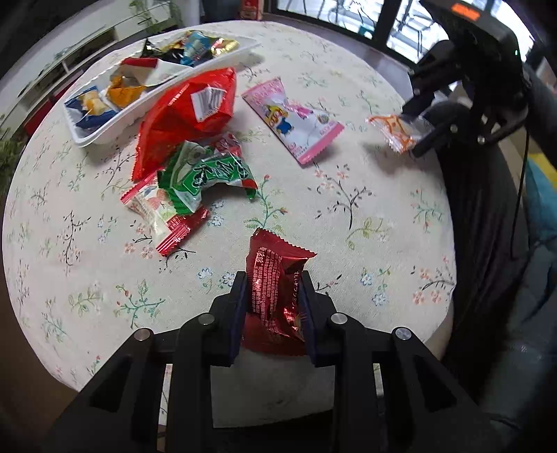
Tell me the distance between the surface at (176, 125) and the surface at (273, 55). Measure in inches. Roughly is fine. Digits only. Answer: 10
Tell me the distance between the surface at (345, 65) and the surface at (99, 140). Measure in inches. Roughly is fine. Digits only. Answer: 15
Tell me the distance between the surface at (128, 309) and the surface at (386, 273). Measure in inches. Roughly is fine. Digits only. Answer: 8
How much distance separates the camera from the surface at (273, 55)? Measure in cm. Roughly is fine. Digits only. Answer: 27
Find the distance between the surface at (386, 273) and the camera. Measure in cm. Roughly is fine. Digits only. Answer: 14
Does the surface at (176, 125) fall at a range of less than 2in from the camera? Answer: No.
